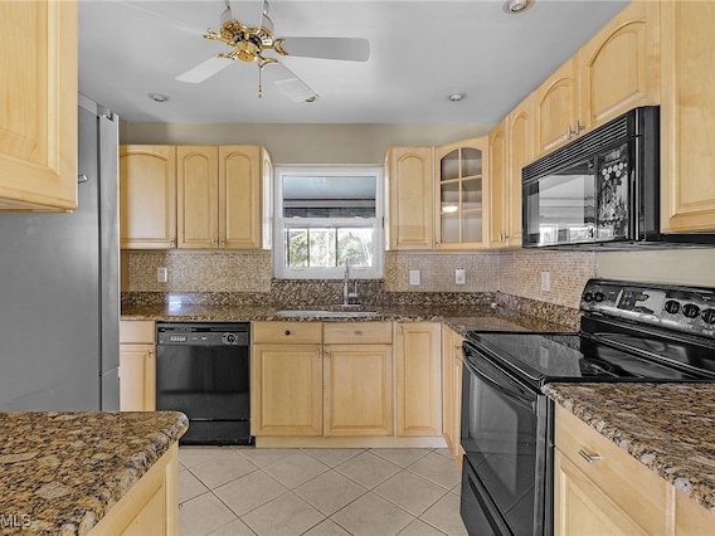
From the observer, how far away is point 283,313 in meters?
2.67

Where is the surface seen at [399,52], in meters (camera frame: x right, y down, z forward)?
(0.22, -1.15, 2.08)

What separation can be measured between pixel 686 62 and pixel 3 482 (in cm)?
178

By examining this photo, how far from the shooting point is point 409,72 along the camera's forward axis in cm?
231

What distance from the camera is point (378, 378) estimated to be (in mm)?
2561

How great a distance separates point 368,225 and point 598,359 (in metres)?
2.12

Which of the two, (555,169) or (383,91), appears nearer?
(555,169)

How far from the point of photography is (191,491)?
2072 mm

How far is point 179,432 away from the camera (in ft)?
2.75

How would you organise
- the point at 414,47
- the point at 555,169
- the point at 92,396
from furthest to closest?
the point at 414,47 → the point at 555,169 → the point at 92,396

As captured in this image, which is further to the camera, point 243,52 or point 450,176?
point 450,176

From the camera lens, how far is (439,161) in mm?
2839

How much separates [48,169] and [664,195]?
1.51m

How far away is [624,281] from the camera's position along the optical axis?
1753 millimetres

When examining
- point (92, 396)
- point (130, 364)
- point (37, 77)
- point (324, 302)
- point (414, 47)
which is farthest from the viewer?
point (324, 302)

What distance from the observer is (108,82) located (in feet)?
7.88

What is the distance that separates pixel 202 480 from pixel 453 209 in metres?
2.33

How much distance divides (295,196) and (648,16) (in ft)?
8.24

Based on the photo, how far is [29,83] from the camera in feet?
1.89

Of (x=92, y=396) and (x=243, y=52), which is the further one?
(x=243, y=52)

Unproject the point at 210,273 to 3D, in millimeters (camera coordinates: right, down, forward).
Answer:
(-1196, 46, 3129)

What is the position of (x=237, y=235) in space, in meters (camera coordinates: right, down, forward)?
(-0.88, -0.24, 2.82)

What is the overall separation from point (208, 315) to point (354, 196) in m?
1.53
